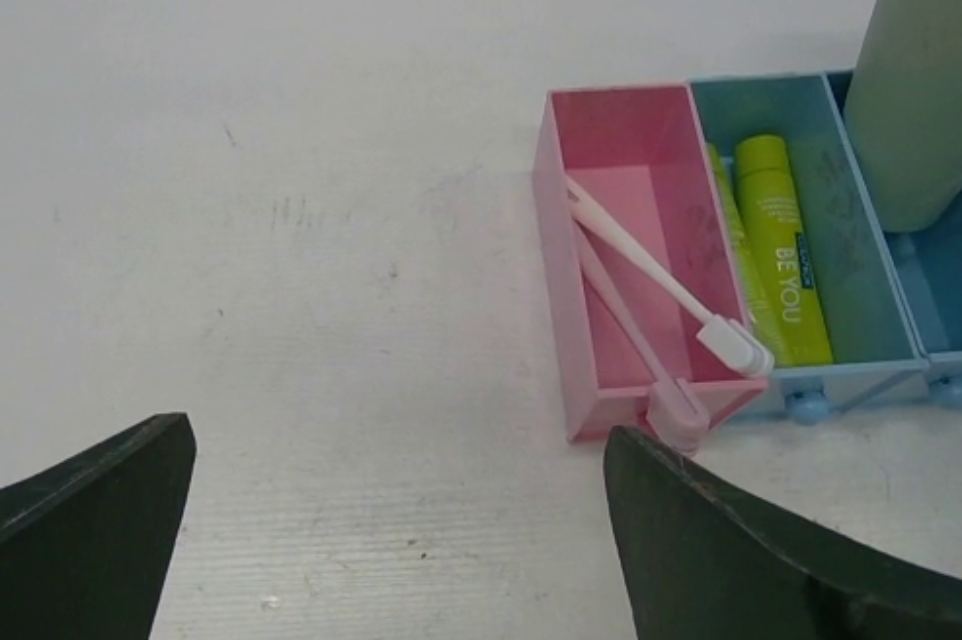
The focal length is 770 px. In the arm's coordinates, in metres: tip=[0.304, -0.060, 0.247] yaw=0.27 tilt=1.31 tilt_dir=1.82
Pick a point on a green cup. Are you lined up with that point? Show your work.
Green cup: at (953, 67)
Where the gripper would land if lowered straight down: (388, 587)
Offset right in the image ≈ 0.235 m
Offset up in the image ≈ 0.201 m
Image right, in the arm's axes = (cos(yaw), sin(yaw)) = (cos(0.27), sin(0.27)) = (0.964, 0.267)
Image up, in the arm's axes = (-sin(yaw), cos(yaw)) = (-0.267, 0.964)
Move = offset right × image right + offset up × image up = 0.235 × (0.964, 0.267) + 0.201 × (-0.267, 0.964) = (0.173, 0.257) m
New position = tip + move = (0.304, -0.060) + (0.173, 0.257) = (0.477, 0.197) m
Length of the move = √(0.173² + 0.257²) = 0.310 m
Lined up (within 0.02 m)? 0.310 ≥ 0.02, so no
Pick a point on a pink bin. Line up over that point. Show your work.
Pink bin: at (627, 141)
Where the gripper would land if lowered straight down: (388, 587)
Offset right in the image ≈ 0.125 m
Offset up in the image ≈ 0.235 m
Image right, in the arm's axes = (cos(yaw), sin(yaw)) = (cos(0.27), sin(0.27)) = (0.964, 0.267)
Image up, in the arm's axes = (-sin(yaw), cos(yaw)) = (-0.267, 0.964)
Move = offset right × image right + offset up × image up = 0.125 × (0.964, 0.267) + 0.235 × (-0.267, 0.964) = (0.058, 0.260) m
New position = tip + move = (0.304, -0.060) + (0.058, 0.260) = (0.362, 0.200) m
Length of the move = √(0.058² + 0.260²) = 0.266 m
Already lined up (within 0.02 m)? 0.266 ≥ 0.02, so no
